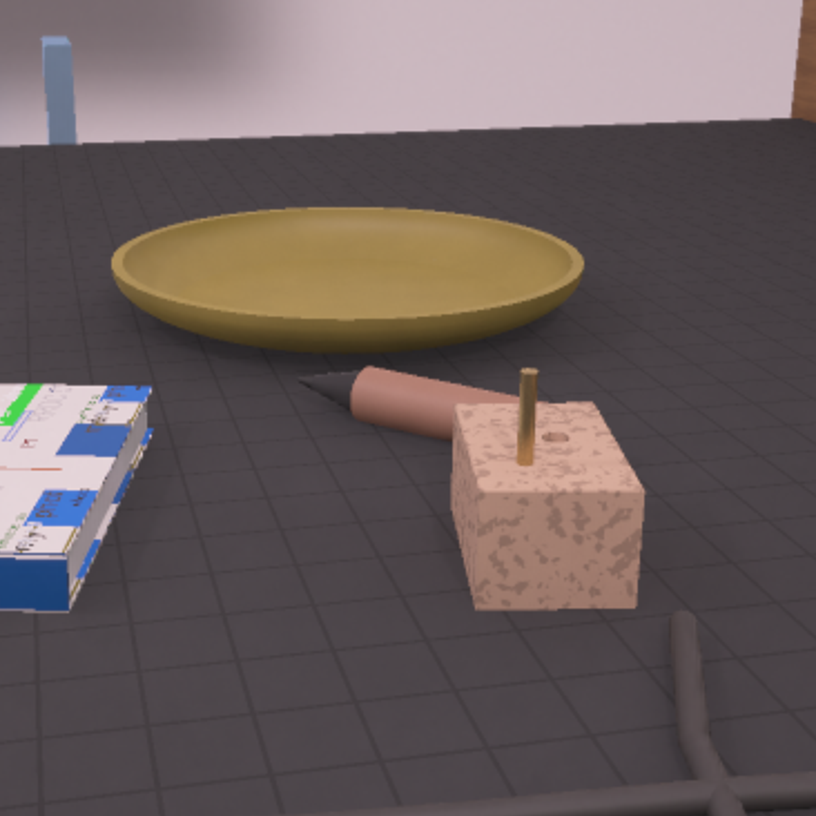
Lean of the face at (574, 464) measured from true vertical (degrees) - 90 deg
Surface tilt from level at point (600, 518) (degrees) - 90 deg
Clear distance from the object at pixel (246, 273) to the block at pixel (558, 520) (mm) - 109 mm
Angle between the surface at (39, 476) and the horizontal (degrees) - 0 deg
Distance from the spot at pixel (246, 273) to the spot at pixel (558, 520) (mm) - 325 mm
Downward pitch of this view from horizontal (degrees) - 20 deg
